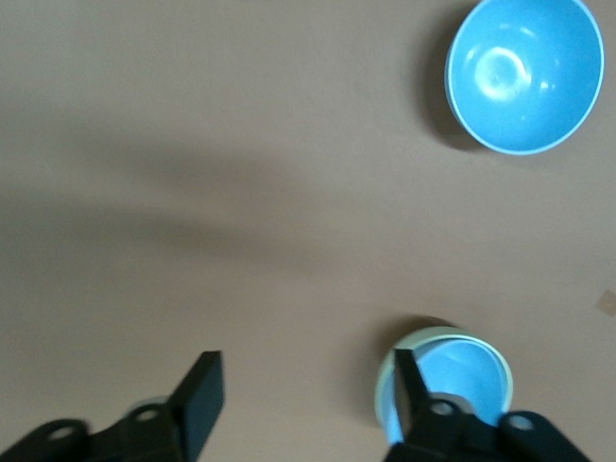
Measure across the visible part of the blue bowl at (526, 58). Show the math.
Physical size: about 13.6 cm
Opposite edges: (471, 13), (581, 123)
Apparent size = sqrt((581 - 471)^2 + (123 - 13)^2) = 156 px
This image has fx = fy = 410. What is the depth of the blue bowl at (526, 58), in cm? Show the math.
Depth = focal length * physical size / apparent size = 410 * 13.6 / 156 = 35.7 cm
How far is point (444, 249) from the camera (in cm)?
42.0
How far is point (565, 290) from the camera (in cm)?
44.4
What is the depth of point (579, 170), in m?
0.41
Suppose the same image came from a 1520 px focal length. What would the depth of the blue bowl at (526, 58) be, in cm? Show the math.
Depth = focal length * physical size / apparent size = 1520 * 13.6 / 156 = 132.5 cm
